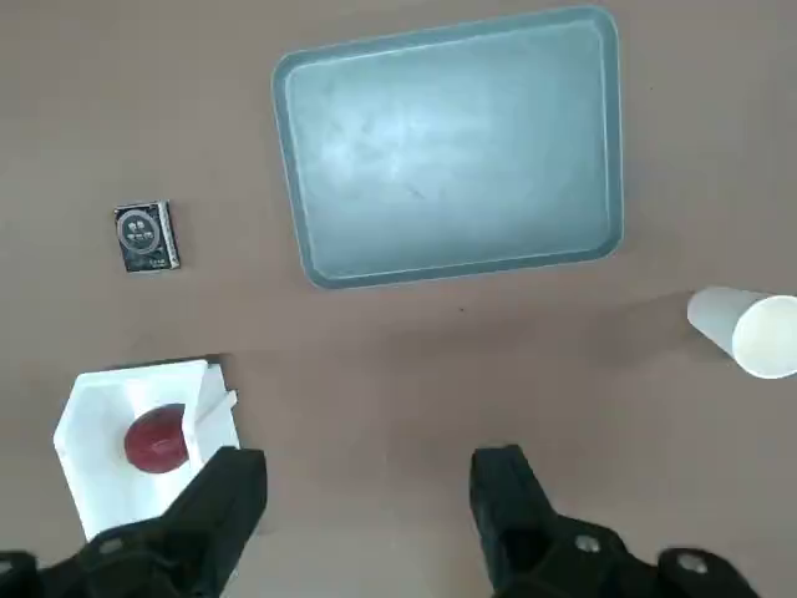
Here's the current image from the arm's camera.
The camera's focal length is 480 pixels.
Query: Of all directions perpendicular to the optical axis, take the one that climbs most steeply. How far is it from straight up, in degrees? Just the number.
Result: 76
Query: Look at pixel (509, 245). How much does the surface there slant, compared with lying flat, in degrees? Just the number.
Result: 1
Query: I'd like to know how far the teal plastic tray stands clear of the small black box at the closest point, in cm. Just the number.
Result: 13
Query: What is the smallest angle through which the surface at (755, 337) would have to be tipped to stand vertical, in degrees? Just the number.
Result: 80
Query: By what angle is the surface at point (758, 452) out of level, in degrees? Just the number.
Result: 0
